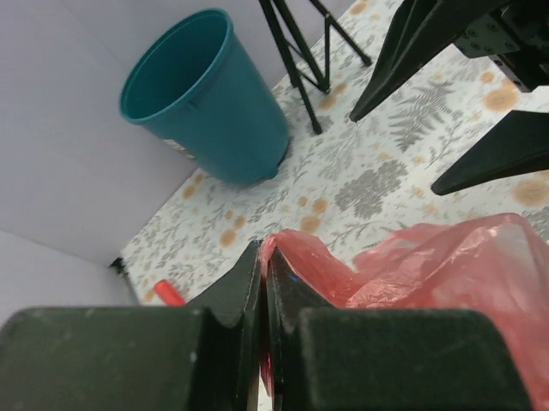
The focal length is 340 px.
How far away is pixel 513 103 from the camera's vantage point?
1.694 feet

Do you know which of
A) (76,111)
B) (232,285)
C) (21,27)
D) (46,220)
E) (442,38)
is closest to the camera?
(232,285)

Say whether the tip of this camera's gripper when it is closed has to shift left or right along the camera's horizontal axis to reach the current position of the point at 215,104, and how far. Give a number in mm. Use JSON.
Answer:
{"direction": "left", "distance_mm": 79}

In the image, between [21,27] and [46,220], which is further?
[46,220]

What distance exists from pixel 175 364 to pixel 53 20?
0.72 metres

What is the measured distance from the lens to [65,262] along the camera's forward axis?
0.75m

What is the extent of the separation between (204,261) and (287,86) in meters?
0.46

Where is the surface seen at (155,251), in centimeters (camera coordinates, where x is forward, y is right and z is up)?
(79.1, -26.4, -10.1)

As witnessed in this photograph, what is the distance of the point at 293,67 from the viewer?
1.968ft

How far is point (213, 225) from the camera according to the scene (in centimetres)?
73.2

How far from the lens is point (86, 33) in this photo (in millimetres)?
597

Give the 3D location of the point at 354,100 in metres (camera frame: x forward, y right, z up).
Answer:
(0.686, 0.178, 0.221)

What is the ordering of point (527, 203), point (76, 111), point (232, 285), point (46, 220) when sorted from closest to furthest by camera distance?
point (232, 285)
point (527, 203)
point (76, 111)
point (46, 220)

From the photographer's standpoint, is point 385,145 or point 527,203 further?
point 385,145

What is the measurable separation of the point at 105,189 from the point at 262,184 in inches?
14.19

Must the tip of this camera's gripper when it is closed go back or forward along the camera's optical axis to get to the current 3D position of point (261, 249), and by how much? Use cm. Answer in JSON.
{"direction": "back", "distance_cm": 2.0}

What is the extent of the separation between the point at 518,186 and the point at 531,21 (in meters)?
0.36

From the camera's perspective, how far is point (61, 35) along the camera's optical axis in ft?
1.90

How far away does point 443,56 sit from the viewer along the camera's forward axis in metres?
0.62

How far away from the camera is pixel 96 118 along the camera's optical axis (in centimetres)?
67.6

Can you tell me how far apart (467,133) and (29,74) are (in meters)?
0.75

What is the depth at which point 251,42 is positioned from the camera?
30.12 inches

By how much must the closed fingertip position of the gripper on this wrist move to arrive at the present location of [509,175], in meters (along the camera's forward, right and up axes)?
(0.063, 0.155, 0.039)

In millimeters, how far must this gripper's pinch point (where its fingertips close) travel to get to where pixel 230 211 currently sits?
579

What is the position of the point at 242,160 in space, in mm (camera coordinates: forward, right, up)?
(631, -48, 90)

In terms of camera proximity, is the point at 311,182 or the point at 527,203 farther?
the point at 311,182

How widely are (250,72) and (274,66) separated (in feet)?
0.94
